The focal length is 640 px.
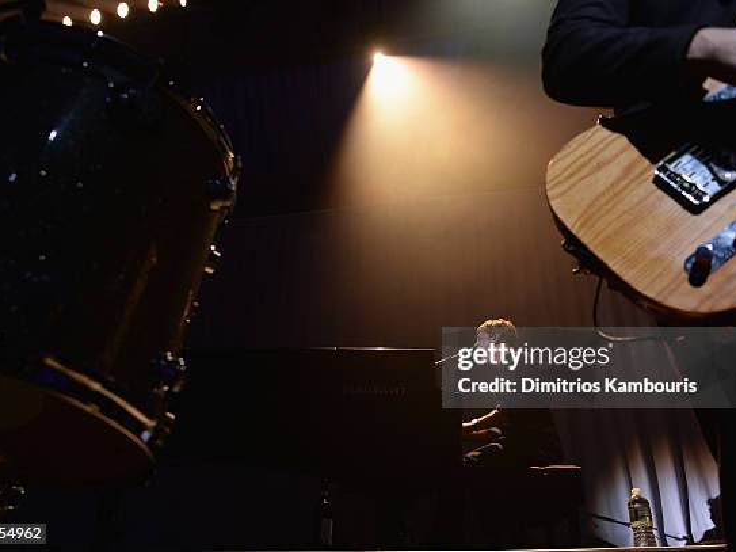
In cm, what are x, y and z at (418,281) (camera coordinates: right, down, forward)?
(61, 7, 778)

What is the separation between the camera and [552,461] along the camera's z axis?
4806 mm

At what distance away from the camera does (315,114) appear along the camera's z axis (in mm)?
7003

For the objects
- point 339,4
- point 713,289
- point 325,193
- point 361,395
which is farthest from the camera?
point 325,193

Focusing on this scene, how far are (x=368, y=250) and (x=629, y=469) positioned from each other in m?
3.86

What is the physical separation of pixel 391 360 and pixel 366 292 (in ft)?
15.2

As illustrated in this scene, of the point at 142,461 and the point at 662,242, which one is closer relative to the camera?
the point at 662,242

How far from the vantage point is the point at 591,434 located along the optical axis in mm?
6635

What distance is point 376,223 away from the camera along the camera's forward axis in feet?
26.7

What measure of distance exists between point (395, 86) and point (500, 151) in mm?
1477

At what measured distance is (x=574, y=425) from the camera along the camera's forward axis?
669cm

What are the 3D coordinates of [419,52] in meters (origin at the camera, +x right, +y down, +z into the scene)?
(0.51, -2.23, 6.36)

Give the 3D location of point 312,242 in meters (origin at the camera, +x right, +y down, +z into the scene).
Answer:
(-0.72, -0.44, 8.27)

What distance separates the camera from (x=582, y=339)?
6.05m

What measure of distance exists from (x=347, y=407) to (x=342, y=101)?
14.7ft

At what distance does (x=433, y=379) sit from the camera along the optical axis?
3256mm

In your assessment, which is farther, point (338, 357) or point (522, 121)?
point (522, 121)

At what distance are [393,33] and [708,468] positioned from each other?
17.1 ft

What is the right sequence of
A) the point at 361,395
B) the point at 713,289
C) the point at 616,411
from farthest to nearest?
the point at 616,411 > the point at 361,395 > the point at 713,289

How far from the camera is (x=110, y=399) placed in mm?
1287

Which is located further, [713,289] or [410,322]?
[410,322]

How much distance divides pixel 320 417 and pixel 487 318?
14.7 feet

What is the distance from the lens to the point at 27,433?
1.49 meters
